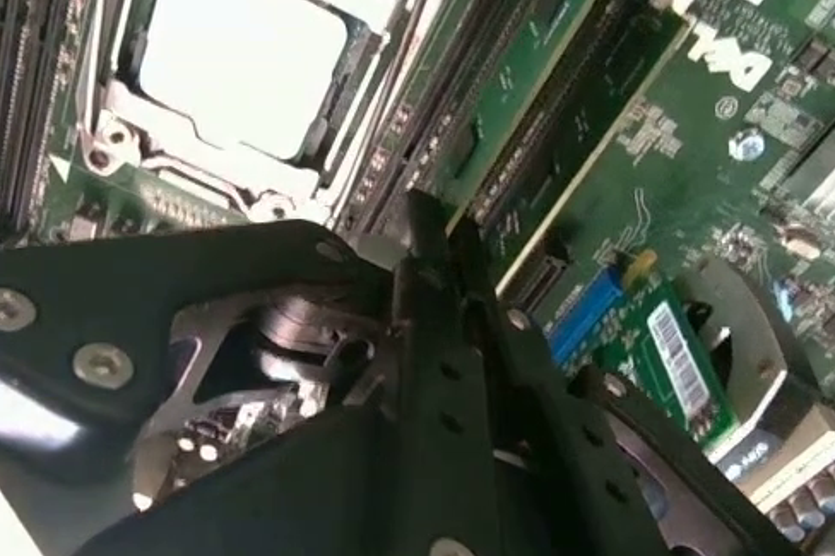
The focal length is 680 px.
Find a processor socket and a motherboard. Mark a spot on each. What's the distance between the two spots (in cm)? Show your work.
Processor socket: at (278, 4), depth ≈ 15.5 cm
Motherboard: at (430, 67), depth ≈ 16.4 cm
Offset in the image plane ≈ 3.7 cm
Depth offset = 16.4 - 15.5 = 0.9 cm
Total distance = √(offset in the image plane² + depth offset²) = √(3.7² + 0.9²) = 3.8 cm
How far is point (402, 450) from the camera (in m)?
0.077
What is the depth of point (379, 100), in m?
0.169
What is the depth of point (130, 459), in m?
0.075
